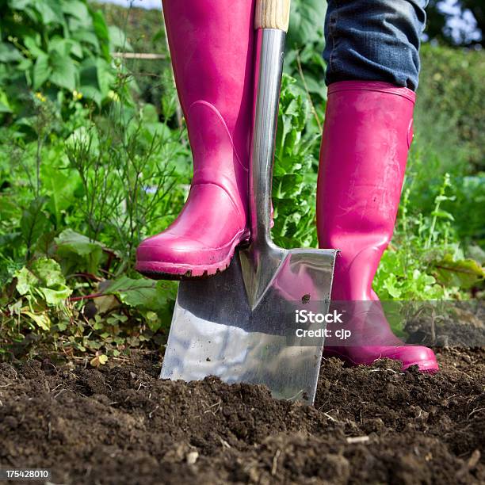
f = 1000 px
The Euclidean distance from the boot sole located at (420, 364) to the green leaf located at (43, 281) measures 1.7ft.
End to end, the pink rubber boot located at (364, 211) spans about 1.2ft.
